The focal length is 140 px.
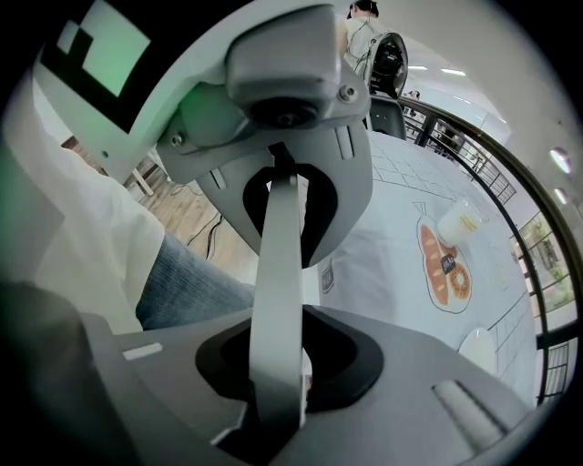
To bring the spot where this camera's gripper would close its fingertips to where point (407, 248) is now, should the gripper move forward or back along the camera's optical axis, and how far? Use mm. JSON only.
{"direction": "forward", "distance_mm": 44}

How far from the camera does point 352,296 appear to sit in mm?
126

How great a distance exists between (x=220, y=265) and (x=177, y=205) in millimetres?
1008

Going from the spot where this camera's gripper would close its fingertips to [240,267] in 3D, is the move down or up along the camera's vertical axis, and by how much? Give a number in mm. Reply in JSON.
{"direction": "down", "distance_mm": 161}

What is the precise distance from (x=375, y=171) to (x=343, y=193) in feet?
0.793

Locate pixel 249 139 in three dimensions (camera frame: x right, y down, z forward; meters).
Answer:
(-0.024, -0.054, 0.066)

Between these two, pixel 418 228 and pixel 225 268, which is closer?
pixel 418 228

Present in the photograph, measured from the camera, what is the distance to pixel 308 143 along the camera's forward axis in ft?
0.224

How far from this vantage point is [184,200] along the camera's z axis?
1287 mm

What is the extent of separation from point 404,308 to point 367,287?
0.051m

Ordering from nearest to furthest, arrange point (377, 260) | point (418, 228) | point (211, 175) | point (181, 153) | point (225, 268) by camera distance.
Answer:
point (181, 153) < point (211, 175) < point (377, 260) < point (418, 228) < point (225, 268)

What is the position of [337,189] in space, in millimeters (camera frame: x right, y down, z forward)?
(30, -31, 86)

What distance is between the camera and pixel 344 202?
91 millimetres

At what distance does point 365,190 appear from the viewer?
0.084 metres

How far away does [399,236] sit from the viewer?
0.161 metres

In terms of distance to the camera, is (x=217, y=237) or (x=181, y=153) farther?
(x=217, y=237)

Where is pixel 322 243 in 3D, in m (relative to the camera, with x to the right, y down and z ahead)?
(0.025, 0.006, 0.111)

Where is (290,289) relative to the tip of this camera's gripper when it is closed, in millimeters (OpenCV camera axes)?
(6, -33, -57)

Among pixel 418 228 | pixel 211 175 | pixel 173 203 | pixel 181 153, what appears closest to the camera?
pixel 181 153

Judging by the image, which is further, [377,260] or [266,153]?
[377,260]

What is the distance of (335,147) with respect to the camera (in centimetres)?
6.9

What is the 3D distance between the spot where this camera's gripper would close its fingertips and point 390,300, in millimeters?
111

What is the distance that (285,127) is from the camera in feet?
0.185

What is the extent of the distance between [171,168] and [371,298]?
201mm

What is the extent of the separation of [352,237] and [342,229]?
69 millimetres

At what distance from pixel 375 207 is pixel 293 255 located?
0.193m

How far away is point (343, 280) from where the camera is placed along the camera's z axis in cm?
14.2
